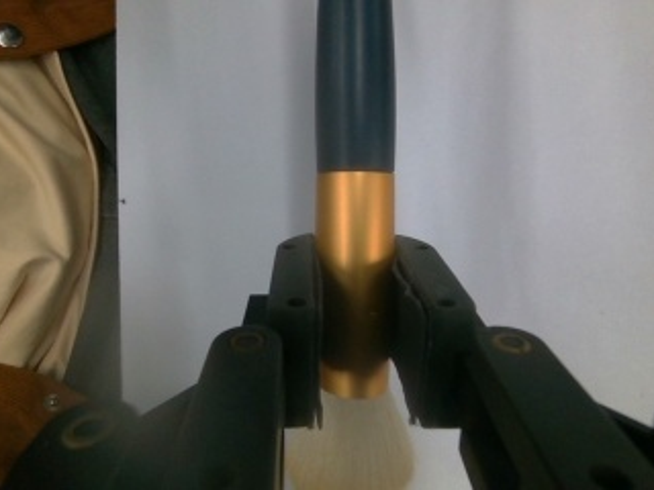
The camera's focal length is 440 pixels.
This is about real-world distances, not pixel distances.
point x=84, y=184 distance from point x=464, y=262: 236 mm
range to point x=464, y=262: 164 mm
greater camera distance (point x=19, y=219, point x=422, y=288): point x=19, y=219
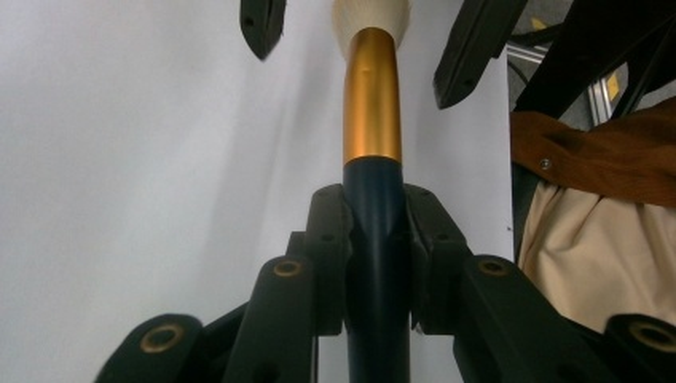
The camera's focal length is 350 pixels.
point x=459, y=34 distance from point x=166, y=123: 134 mm
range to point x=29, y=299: 127 mm
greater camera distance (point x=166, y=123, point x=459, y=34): point x=166, y=123
